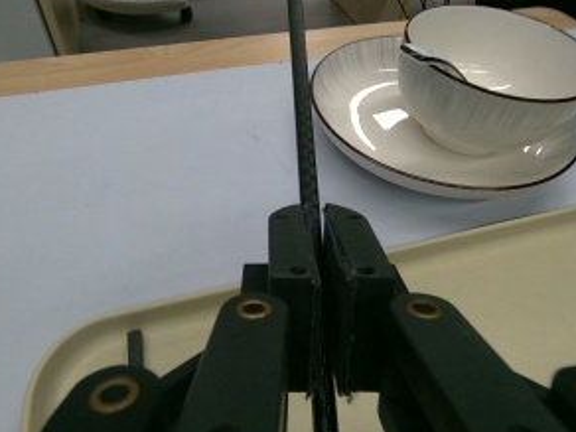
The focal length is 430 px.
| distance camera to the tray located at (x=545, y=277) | 9.2 inches |
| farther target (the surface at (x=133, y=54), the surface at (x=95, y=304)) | the surface at (x=133, y=54) |
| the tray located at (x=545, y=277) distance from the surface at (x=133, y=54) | 15.2 inches |
